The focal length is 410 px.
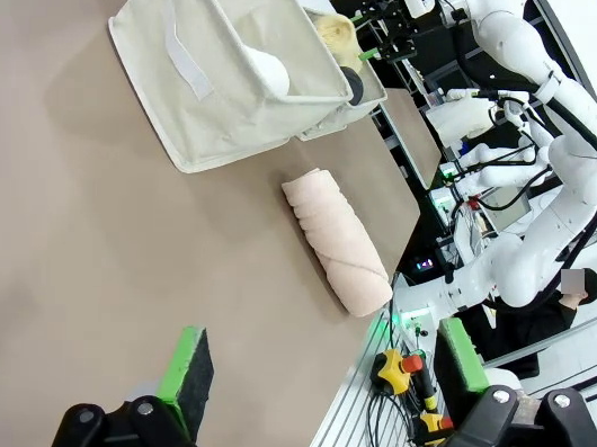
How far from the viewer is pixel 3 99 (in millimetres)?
264

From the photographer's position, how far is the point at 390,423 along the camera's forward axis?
0.817m

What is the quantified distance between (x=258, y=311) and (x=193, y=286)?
0.088 metres

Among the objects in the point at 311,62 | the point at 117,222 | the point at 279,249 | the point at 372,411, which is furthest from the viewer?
the point at 372,411

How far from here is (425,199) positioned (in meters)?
2.001

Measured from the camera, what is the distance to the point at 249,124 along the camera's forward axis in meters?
0.390

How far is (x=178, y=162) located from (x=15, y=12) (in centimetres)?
24.0

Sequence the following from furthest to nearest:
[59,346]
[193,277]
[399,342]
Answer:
1. [399,342]
2. [193,277]
3. [59,346]

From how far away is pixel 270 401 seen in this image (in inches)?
15.00

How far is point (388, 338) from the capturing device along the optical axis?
0.991m

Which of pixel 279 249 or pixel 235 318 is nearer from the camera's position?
pixel 235 318

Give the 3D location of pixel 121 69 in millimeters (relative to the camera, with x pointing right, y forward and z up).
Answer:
(-196, 398, 168)

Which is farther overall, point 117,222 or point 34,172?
point 117,222

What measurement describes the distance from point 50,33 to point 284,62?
1.223 ft

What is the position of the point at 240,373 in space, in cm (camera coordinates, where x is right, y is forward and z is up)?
(-5.6, 36.7, -14.1)

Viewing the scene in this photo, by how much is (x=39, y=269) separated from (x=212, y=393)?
0.177 m

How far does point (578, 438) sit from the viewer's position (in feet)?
0.244

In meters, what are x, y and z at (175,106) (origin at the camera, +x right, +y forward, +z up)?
(-0.126, 0.393, 0.119)

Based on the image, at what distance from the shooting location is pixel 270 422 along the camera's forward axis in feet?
1.200

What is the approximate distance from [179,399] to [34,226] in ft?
0.752

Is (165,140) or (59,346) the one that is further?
(165,140)

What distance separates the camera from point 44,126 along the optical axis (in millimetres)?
293

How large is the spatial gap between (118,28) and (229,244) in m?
0.278
